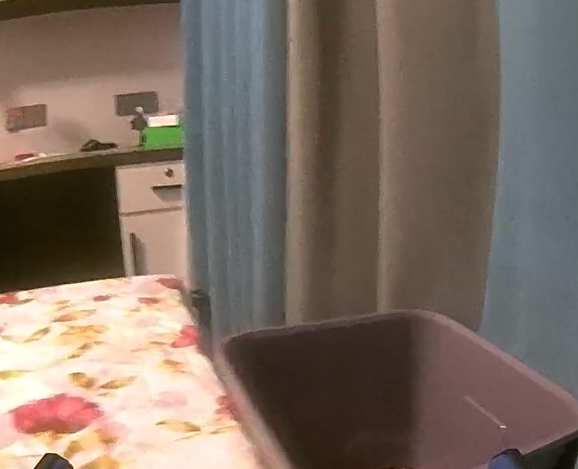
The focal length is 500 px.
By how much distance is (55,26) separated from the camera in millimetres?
1758

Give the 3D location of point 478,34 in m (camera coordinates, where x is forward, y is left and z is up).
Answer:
(0.406, -0.169, 0.188)

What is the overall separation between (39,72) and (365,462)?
192.4 centimetres

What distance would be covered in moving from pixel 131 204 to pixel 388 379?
116.5cm

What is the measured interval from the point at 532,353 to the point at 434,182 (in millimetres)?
180

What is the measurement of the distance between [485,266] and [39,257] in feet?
5.03

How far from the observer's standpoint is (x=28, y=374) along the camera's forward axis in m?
0.43

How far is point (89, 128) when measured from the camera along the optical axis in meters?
1.90

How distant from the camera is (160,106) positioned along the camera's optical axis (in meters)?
1.99

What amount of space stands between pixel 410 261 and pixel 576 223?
0.19 m

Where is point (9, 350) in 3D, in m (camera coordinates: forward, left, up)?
(0.485, 0.314, -0.119)

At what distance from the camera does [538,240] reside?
0.35 meters

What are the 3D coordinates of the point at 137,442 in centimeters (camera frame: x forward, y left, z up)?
(33.3, 11.3, -15.1)

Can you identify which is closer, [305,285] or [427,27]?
[427,27]

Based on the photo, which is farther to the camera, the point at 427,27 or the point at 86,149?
the point at 86,149

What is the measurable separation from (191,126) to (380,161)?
0.93m

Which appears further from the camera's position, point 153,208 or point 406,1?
point 153,208

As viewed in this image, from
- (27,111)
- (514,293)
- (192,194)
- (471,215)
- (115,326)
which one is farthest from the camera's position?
(27,111)

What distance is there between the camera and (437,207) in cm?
46.0

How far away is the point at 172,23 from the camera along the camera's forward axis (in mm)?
1926

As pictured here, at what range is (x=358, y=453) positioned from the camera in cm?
48.3

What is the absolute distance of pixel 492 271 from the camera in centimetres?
41.4

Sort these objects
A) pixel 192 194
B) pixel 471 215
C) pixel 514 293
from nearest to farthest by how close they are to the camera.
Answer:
pixel 514 293
pixel 471 215
pixel 192 194
